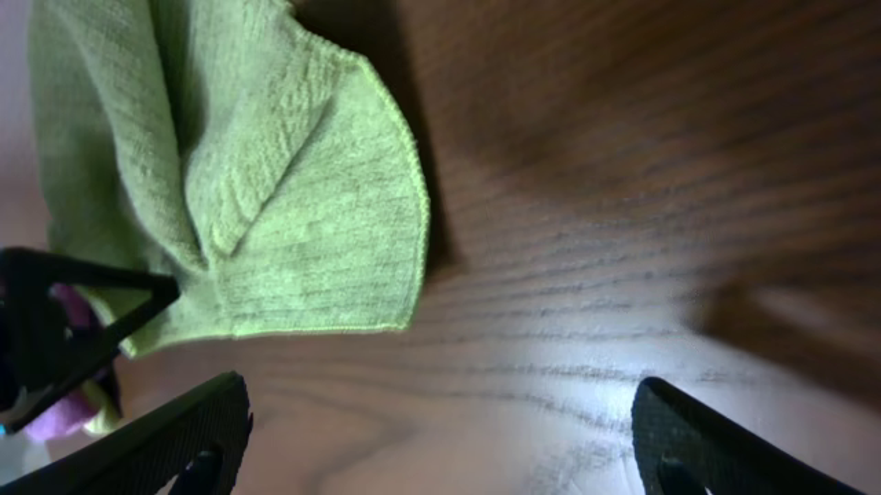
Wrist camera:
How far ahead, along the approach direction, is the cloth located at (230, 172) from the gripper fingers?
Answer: ~4.1 inches.
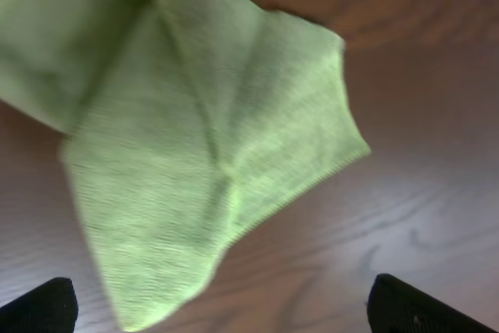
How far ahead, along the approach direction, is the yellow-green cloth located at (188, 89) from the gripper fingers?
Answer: ~4.2 inches.
